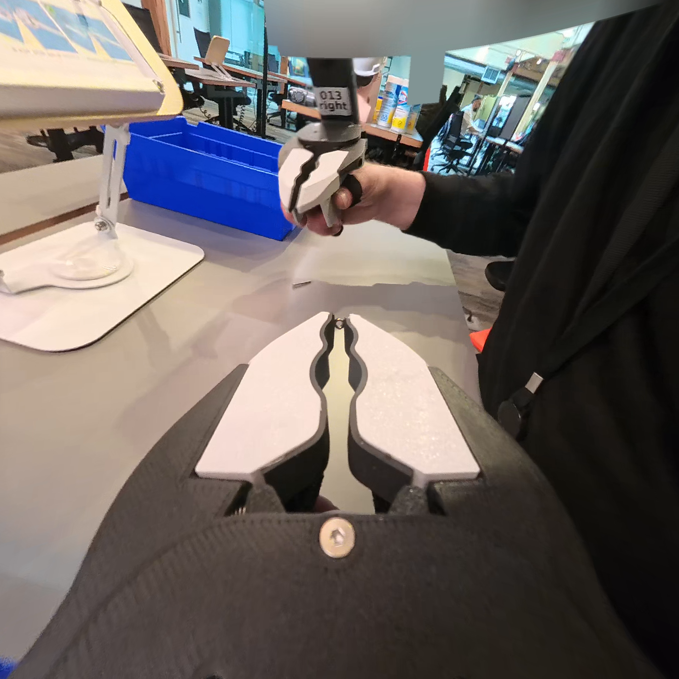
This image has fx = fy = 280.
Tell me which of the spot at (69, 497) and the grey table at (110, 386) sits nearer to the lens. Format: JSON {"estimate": "spot at (69, 497)"}
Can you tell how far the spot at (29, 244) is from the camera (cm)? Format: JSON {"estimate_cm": 33.1}
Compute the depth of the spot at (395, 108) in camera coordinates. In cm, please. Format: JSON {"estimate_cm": 155.7}
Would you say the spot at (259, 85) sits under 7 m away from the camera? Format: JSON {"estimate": true}
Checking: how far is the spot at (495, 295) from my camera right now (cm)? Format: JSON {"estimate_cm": 219.8}
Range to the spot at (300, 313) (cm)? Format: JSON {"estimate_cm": 35.7}
